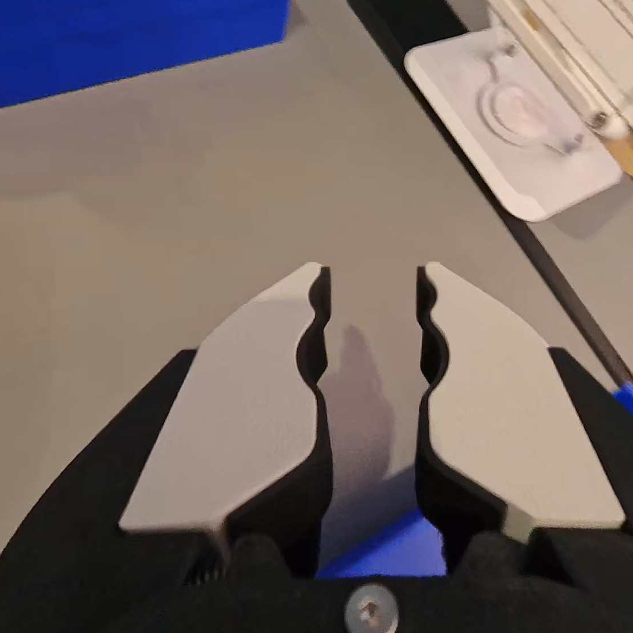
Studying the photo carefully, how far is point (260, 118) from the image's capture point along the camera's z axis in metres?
0.419

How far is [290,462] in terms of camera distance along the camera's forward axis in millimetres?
74

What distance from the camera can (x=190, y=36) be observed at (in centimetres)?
39.8

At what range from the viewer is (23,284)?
1.154ft

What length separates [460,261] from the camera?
0.396 m

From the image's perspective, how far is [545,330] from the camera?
383 millimetres

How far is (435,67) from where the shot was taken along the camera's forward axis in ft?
1.512

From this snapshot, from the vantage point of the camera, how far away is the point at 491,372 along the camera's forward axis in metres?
0.085

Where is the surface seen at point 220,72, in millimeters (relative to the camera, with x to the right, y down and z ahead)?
(-84, -227, 430)

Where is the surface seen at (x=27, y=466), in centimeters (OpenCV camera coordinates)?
(-17.4, 9.1, 31.6)

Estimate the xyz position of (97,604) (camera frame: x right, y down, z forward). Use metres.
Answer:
(-0.025, 0.034, 0.061)

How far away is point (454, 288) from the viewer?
0.112 metres
